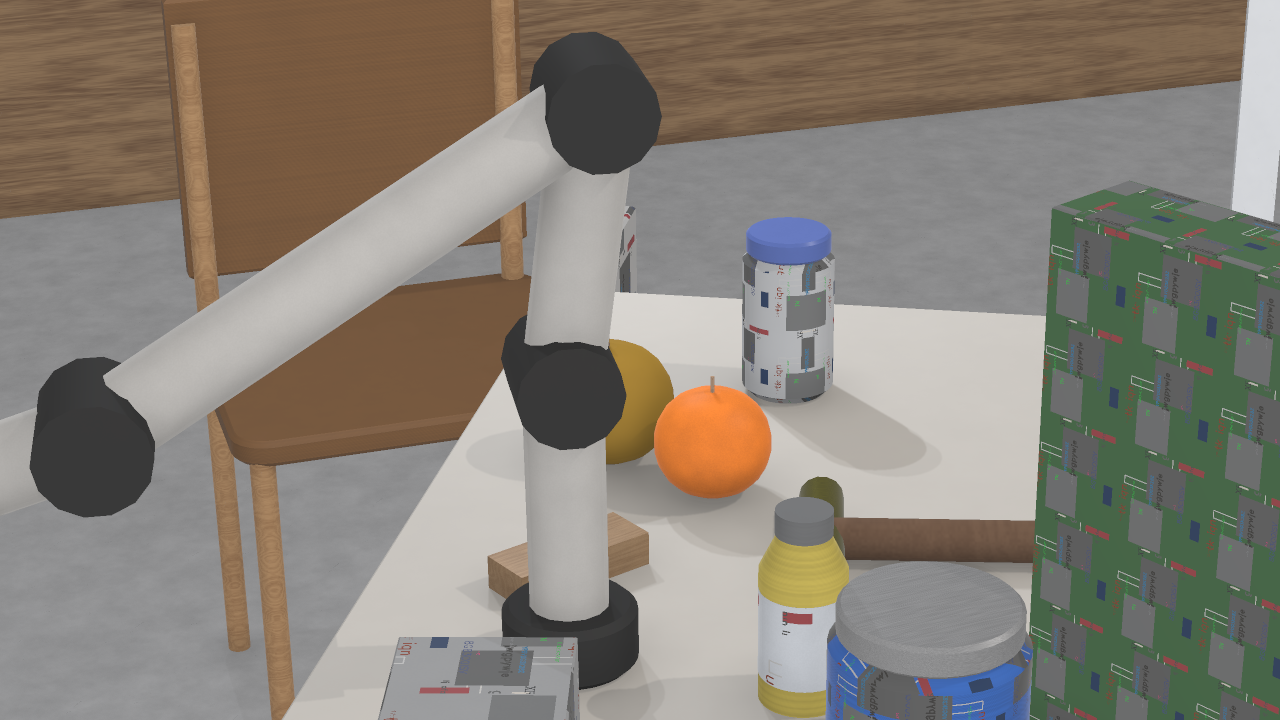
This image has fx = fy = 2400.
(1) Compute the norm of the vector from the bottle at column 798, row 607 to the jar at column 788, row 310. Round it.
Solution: 39 cm
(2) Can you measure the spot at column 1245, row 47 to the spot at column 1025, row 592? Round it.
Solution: 255 cm
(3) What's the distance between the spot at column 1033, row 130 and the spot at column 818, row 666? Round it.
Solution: 396 cm
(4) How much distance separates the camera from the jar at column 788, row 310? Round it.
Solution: 157 cm
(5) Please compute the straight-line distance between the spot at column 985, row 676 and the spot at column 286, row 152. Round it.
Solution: 197 cm
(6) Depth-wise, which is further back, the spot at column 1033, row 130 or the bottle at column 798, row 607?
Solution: the spot at column 1033, row 130
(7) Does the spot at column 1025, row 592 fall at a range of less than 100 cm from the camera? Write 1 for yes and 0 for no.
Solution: 0
